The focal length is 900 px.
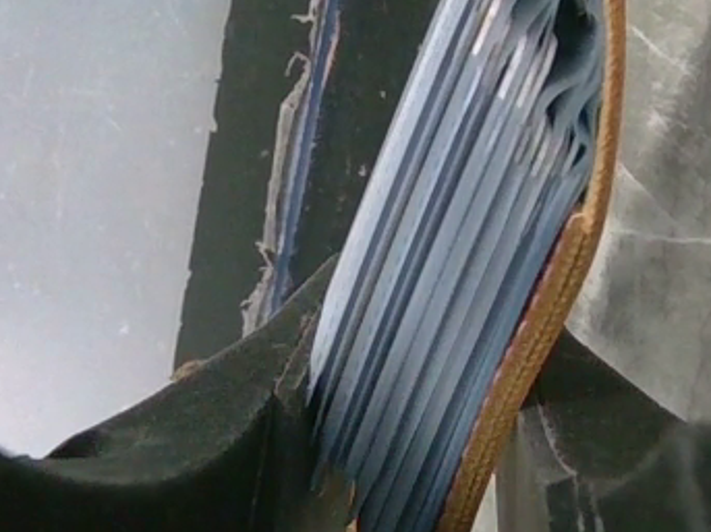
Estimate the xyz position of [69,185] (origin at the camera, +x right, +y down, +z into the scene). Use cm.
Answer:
(-13.0, -3.8, 42.8)

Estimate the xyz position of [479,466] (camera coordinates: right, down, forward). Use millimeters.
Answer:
(13, 20, 91)

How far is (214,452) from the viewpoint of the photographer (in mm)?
75

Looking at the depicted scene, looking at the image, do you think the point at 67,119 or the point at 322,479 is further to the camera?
the point at 67,119

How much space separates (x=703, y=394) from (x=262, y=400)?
5.26 inches

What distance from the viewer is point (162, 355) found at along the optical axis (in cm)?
36.5

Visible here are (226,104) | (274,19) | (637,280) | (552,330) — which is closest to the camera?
(552,330)

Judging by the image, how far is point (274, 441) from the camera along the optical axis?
84 mm

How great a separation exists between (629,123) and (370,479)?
0.135 meters

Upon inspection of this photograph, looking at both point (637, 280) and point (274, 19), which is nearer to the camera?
point (637, 280)

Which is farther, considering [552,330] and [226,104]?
[226,104]

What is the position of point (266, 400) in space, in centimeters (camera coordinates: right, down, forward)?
(-0.8, 1.3, 9.0)

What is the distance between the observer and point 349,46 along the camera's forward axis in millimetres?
276

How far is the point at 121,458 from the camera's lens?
0.073 meters

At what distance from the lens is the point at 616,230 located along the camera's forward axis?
207 mm

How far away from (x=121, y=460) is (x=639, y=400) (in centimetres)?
4.8

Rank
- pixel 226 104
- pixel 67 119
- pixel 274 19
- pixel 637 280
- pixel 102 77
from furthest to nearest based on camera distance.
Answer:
pixel 67 119
pixel 102 77
pixel 226 104
pixel 274 19
pixel 637 280

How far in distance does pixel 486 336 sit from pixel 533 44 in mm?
29

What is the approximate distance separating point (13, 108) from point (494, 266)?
44.1cm

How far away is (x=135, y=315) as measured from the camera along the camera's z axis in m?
0.380

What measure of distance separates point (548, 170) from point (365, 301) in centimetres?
2.3

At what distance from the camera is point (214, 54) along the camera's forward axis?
0.328 meters

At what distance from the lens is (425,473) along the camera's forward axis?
3.73 inches
